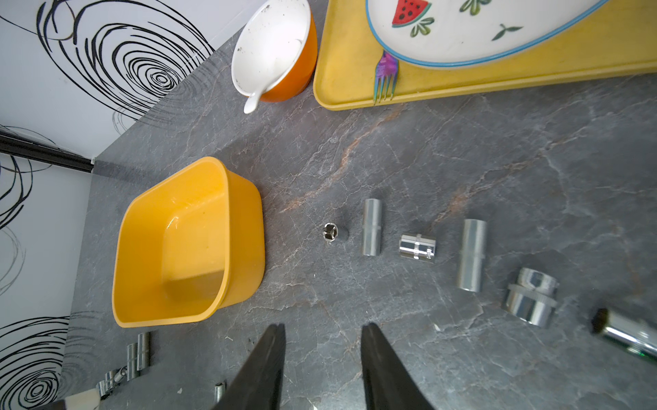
Which one is closer to the fingertips here, the fork near <385, 78> or the box near <245, 227>?
a: the fork b: the box
Answer: b
